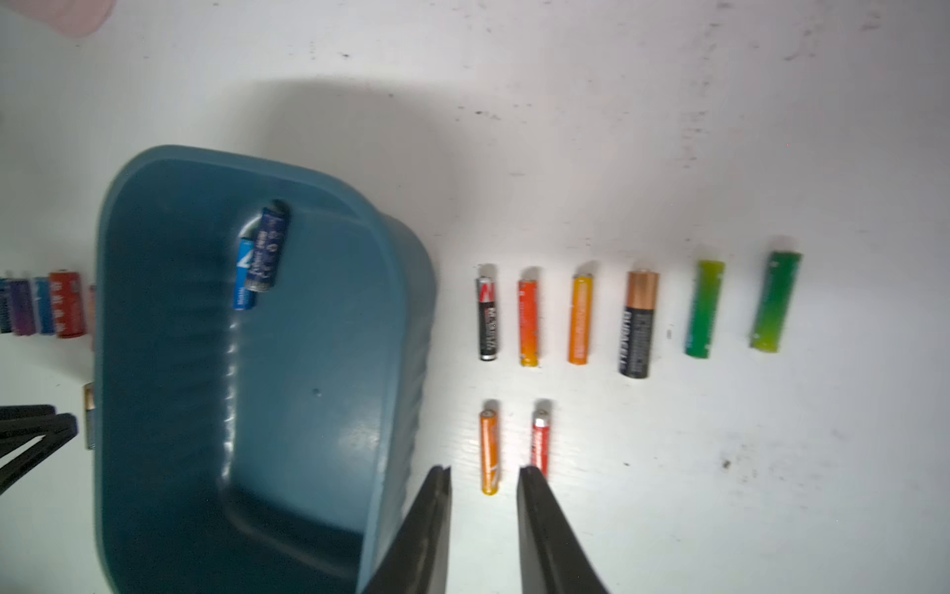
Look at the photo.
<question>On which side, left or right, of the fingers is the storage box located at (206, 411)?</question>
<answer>left</answer>
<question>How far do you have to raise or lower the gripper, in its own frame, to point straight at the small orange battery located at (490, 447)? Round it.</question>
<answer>down by 6 cm</answer>
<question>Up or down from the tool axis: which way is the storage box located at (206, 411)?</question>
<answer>down</answer>
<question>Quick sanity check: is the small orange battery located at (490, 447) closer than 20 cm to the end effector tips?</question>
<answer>yes</answer>
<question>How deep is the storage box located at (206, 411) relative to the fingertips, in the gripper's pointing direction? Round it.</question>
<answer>10 cm</answer>
